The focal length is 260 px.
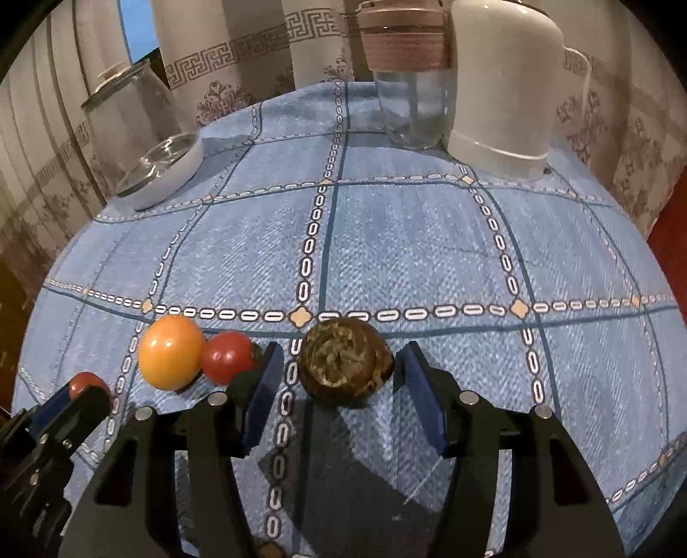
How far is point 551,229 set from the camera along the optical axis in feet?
0.502

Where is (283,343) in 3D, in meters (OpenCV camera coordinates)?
(-0.030, 0.033, 0.136)

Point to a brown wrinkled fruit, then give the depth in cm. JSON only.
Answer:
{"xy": [346, 361], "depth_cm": 10.5}

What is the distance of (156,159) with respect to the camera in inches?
11.24

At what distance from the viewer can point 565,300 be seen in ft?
0.393

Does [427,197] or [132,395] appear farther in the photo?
[427,197]

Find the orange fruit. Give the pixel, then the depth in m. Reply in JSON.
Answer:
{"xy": [171, 352], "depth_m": 0.109}

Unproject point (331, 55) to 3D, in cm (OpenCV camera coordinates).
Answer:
(-1.2, -31.2, 26.4)

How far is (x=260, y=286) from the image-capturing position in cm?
15.8

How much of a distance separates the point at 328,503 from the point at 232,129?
44.2 cm

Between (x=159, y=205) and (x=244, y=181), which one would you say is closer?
(x=244, y=181)

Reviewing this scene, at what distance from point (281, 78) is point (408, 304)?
0.446m

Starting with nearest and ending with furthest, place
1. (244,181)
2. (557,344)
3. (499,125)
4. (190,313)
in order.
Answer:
(557,344) < (190,313) < (499,125) < (244,181)

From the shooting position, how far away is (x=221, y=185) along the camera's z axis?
25.2 cm

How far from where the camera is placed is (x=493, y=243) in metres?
0.152

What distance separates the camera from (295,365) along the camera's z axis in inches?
5.04

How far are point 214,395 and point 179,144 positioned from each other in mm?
373

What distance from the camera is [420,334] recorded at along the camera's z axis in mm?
127

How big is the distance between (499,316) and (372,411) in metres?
0.084
